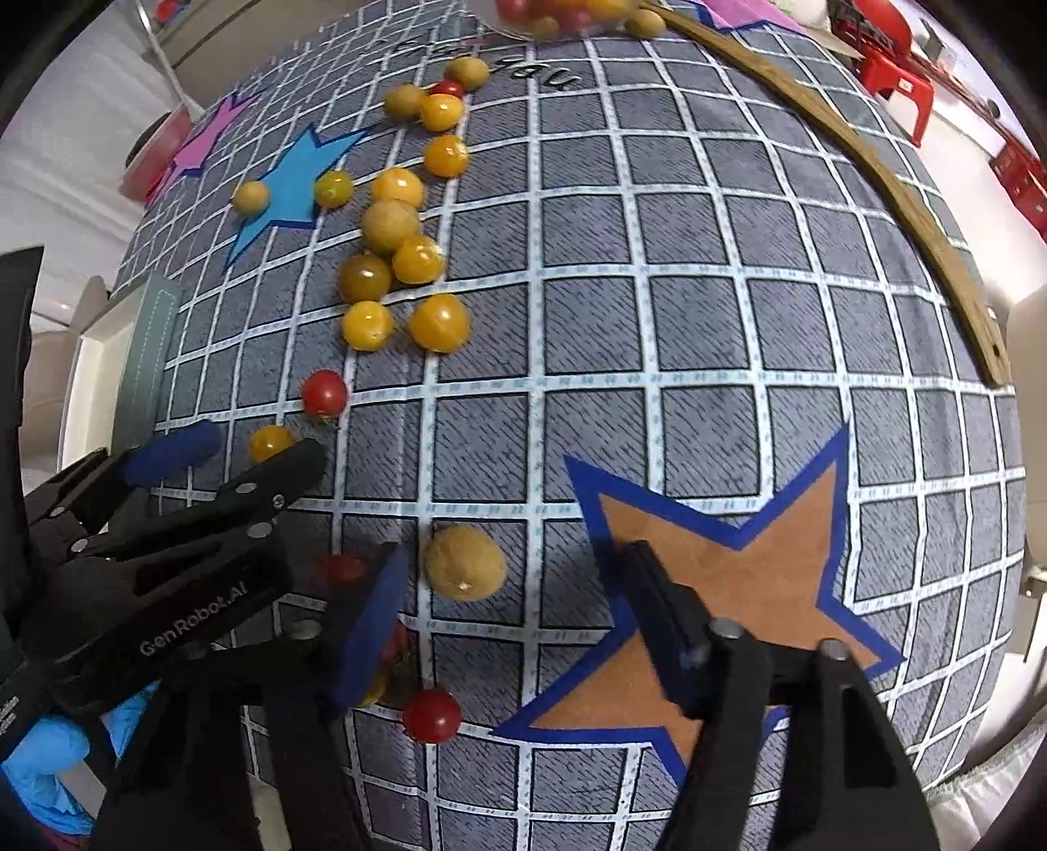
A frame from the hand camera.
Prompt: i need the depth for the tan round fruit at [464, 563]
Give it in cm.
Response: 11.4 cm

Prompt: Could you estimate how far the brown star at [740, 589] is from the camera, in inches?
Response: 4.4 in

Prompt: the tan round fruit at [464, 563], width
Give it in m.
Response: 0.026 m

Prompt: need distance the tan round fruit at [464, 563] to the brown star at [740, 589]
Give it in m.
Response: 0.090 m

